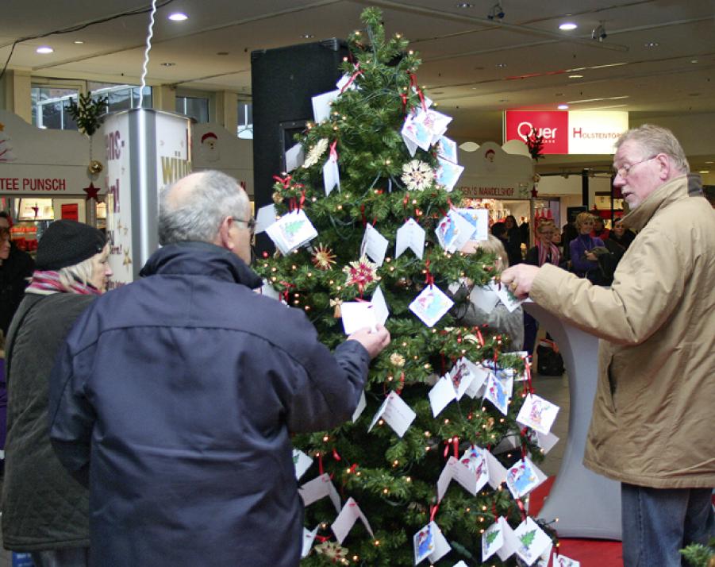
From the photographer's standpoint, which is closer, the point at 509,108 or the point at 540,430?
the point at 540,430

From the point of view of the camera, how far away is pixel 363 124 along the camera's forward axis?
8.49 feet

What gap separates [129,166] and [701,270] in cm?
150

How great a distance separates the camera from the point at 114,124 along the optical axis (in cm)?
236

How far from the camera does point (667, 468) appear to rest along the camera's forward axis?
2.29 metres

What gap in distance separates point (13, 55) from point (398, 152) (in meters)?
11.2

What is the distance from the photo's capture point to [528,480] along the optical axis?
9.05ft

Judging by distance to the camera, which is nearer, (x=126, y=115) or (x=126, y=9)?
(x=126, y=115)

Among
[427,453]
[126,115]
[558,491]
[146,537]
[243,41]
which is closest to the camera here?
[146,537]

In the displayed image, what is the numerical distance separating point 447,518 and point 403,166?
1.04 m

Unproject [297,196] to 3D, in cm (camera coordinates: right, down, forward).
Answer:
(-18, -26, 267)

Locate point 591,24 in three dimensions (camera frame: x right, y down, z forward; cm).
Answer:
(283, -314, 1068)

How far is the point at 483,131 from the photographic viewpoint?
2155cm

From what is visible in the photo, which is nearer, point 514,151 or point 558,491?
point 558,491

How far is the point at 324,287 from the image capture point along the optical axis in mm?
2631

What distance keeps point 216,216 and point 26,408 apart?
1.01 m

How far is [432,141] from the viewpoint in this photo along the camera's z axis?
8.63 ft

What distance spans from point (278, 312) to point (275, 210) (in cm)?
118

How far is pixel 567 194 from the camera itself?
2005 centimetres

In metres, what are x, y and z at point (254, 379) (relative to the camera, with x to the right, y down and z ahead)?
(-0.19, 0.17, 1.58)

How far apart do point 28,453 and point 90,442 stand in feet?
2.40

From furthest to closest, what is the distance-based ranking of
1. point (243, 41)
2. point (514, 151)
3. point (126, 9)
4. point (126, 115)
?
point (514, 151)
point (243, 41)
point (126, 9)
point (126, 115)

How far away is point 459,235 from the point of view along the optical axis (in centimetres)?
262
